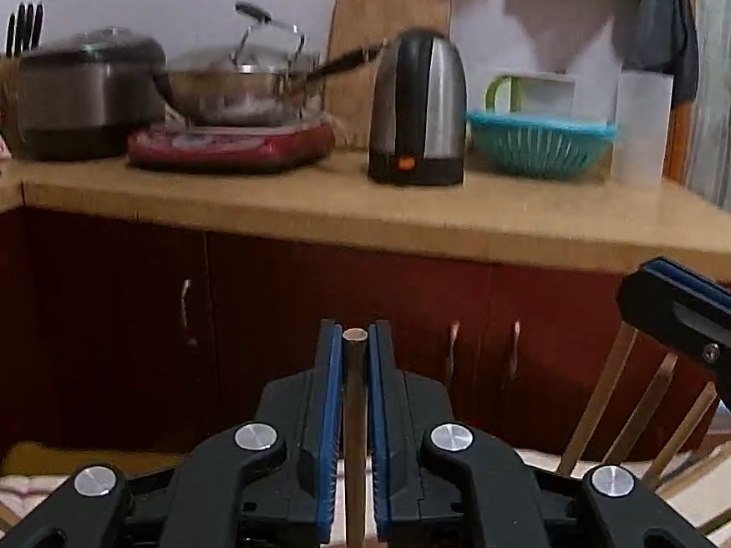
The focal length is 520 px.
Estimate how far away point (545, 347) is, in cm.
58.3
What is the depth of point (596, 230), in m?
0.560
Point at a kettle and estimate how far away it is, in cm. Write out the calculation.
Location: (418, 129)
Edge pixels: (373, 105), (465, 108)
Apparent span = √((465 - 373)² + (108 - 105)²) = 92 px
Actual span ≈ 13.6 cm
Distance = focal length × actual span / apparent span = 520 × 13.6 / 92 = 76.9 cm
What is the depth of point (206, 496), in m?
0.063
